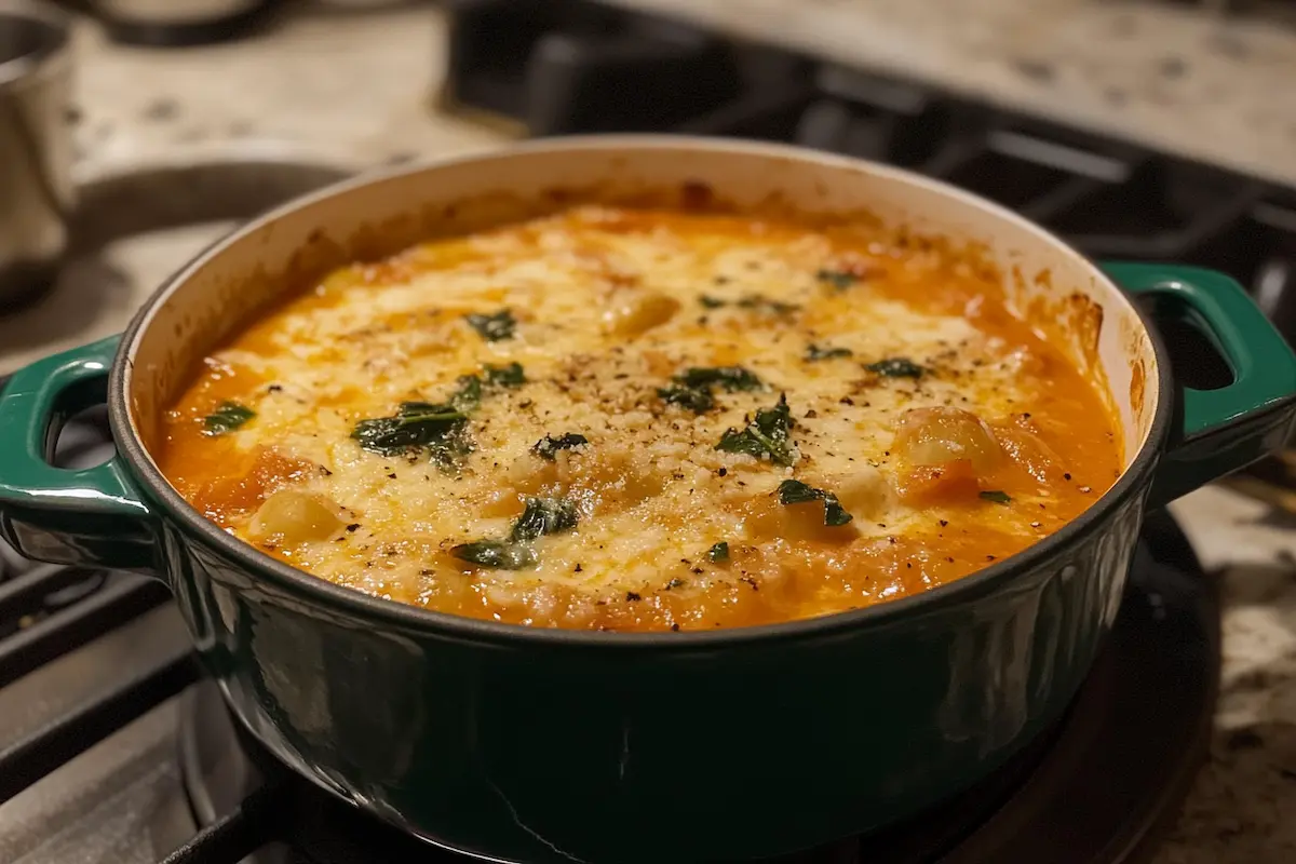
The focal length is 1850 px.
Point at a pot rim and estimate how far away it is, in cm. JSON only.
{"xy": [621, 638], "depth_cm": 38.5}
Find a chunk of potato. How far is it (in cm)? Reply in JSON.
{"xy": [946, 440], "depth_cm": 51.7}
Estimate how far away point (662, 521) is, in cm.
49.8
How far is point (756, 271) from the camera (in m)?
0.64
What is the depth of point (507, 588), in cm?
47.2
